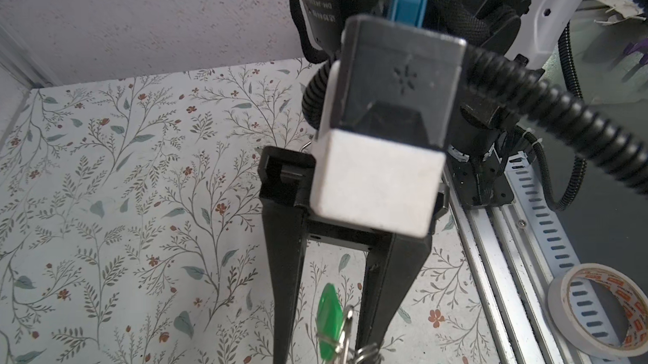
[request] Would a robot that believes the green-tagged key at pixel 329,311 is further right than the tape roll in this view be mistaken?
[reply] yes
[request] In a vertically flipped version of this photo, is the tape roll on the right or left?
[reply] right
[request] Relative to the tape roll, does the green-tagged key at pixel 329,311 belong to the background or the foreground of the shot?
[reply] the foreground
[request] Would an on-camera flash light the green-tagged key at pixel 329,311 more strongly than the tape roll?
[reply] yes
